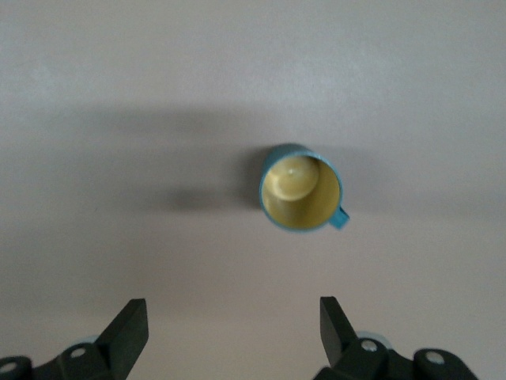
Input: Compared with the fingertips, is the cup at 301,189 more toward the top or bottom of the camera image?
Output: top
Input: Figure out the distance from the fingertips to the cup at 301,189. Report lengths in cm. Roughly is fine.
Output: ~25 centimetres
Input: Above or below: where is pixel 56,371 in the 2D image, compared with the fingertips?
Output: below
